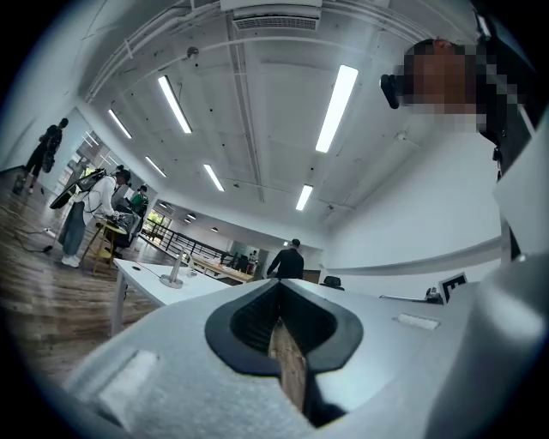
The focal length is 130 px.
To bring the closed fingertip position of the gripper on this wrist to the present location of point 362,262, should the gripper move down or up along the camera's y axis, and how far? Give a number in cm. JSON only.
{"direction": "down", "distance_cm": 92.9}

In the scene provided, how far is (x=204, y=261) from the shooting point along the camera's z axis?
2.27 meters

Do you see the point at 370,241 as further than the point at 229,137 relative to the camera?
No

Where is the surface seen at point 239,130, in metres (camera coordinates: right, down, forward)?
(-0.870, -2.017, 2.690)

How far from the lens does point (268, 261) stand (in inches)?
221.56

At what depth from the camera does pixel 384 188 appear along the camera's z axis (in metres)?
2.10

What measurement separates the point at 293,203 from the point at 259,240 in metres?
2.37

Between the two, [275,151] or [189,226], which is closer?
[275,151]

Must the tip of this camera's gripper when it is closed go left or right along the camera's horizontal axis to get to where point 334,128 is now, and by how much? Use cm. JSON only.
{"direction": "right", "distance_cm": 73.8}

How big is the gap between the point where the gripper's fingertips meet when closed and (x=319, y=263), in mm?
4893

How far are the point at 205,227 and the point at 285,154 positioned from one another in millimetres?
5072

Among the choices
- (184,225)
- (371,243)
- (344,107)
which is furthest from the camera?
(184,225)

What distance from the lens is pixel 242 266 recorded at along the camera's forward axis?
452.3 cm

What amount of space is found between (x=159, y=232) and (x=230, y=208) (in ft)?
11.80

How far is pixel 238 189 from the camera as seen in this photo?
5167 millimetres

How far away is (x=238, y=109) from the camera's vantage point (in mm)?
1996

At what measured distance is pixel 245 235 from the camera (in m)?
5.82

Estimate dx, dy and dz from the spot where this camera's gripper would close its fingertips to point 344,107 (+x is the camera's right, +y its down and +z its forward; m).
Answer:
(0.773, -1.296, 1.014)

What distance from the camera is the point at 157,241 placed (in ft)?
15.08

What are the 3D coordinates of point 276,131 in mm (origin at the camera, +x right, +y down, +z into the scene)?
(4, -1716, 2369)

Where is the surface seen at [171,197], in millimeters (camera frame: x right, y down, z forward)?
(-5090, -872, 5275)

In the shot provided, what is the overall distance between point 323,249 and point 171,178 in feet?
26.20

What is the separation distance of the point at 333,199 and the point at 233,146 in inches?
126.07

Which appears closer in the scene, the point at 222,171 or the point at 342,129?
the point at 342,129

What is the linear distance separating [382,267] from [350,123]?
2509 mm

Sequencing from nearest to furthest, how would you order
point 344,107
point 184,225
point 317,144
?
point 344,107 < point 317,144 < point 184,225

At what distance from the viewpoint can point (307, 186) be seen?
2.67 meters
